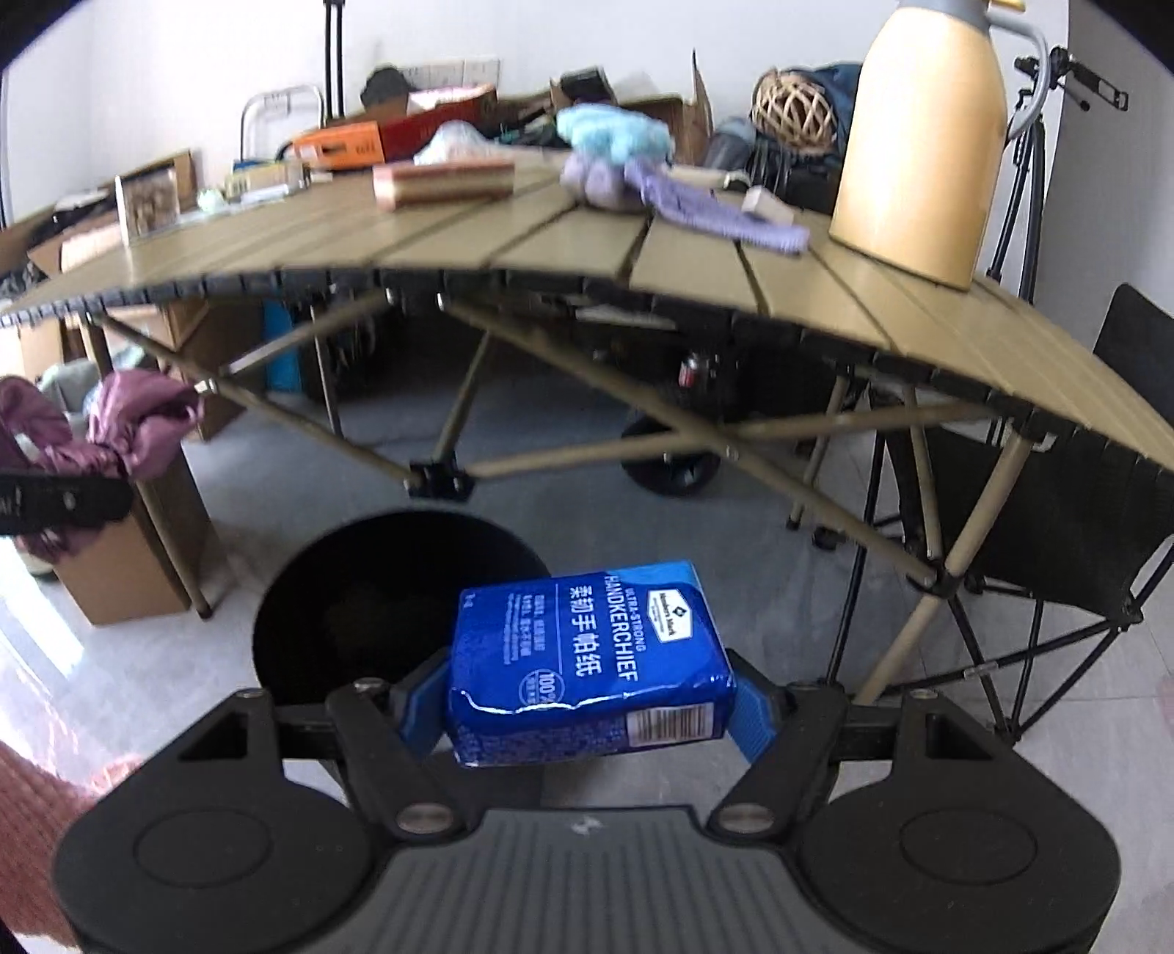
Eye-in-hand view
### Which side of the blue handkerchief tissue pack is the round black bin located at (388,594) on in the image, left or right?
left

### Robot gripper fingers open to 100 millimeters: is the blue handkerchief tissue pack narrow enough to fit between them?
Yes

### The round black bin located at (388,594) is where the blue handkerchief tissue pack needs to go. Does it have to move closer to the camera or farther from the camera?
farther

